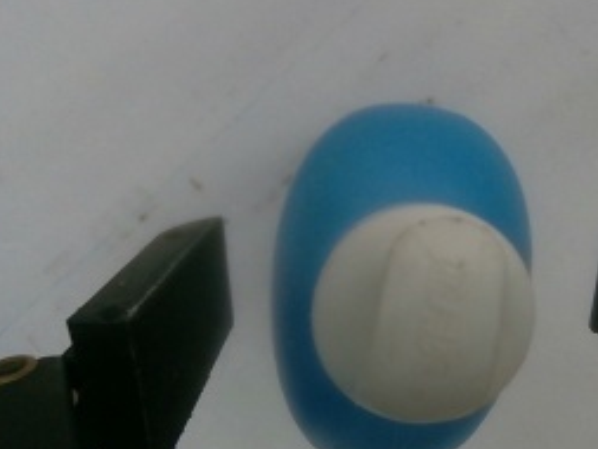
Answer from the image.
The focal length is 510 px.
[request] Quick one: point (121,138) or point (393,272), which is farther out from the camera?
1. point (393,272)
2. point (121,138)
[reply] 2
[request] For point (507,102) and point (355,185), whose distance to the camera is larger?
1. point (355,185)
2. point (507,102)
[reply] 2
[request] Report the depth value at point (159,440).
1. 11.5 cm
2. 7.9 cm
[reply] 2
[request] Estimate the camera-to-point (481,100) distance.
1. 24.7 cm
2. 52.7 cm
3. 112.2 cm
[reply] 1
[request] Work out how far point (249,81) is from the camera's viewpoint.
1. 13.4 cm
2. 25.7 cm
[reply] 2
